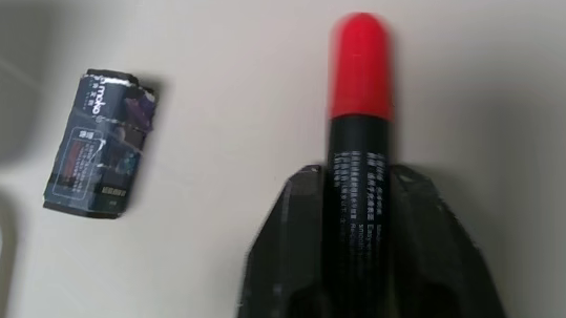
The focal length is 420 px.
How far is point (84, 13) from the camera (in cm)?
14.1
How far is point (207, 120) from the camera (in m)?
0.13
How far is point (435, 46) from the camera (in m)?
0.13
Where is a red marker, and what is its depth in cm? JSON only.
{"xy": [359, 73], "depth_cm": 12.0}
